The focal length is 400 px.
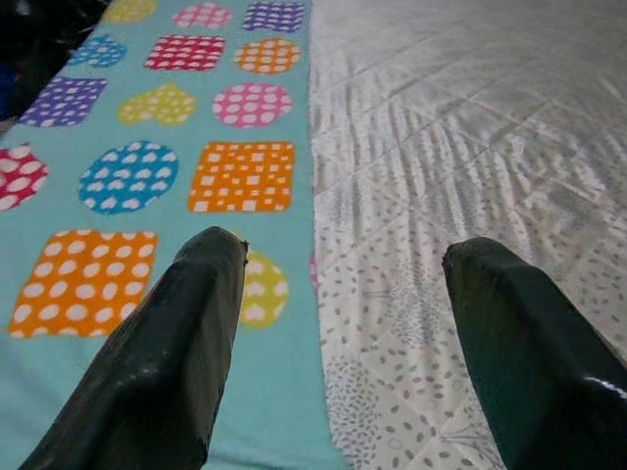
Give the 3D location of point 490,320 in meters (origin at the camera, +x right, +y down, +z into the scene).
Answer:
(0.035, 0.017, 0.079)

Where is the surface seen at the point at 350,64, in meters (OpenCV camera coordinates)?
(0.069, -0.316, 0.748)

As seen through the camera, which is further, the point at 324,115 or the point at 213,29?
the point at 213,29

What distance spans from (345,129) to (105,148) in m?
0.354

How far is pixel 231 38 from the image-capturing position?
0.791 meters

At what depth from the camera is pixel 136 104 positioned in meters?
0.646

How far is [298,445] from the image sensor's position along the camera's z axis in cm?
33.7

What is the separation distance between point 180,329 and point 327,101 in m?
0.652

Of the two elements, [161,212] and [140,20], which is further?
[140,20]

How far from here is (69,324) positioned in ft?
1.330

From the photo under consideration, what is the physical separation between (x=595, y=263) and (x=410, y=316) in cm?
23.6

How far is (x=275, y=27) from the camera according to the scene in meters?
0.823

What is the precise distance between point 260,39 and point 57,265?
0.571 meters

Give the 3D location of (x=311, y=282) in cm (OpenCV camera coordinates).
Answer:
(-0.3, 5.5, 44.2)

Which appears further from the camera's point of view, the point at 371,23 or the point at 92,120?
the point at 371,23

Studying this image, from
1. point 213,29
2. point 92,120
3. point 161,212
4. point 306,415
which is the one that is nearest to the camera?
point 306,415

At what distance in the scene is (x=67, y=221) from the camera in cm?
49.2

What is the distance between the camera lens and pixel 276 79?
0.700 metres

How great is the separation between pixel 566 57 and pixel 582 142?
0.283 meters

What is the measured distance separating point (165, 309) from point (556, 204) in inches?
22.78

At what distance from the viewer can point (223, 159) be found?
566 mm

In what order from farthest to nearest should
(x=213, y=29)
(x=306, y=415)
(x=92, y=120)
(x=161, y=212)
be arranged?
1. (x=213, y=29)
2. (x=92, y=120)
3. (x=161, y=212)
4. (x=306, y=415)

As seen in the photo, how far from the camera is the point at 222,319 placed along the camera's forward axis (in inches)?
3.11
